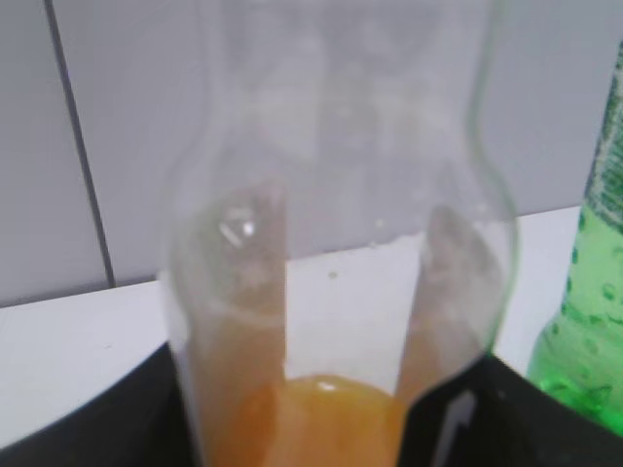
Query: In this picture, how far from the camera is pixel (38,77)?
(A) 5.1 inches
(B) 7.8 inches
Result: (B) 7.8 inches
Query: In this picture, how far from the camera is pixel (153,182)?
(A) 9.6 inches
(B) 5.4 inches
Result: (A) 9.6 inches
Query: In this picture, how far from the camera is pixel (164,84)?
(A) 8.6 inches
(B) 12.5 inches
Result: (A) 8.6 inches
